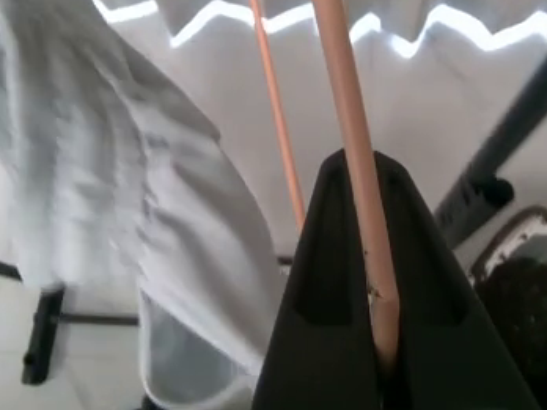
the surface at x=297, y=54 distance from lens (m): 1.26
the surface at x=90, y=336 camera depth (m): 1.12
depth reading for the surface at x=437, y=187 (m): 1.14
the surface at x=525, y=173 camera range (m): 1.12
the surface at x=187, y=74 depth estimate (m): 1.27
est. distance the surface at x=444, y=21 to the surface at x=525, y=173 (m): 0.43
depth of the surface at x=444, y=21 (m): 1.23
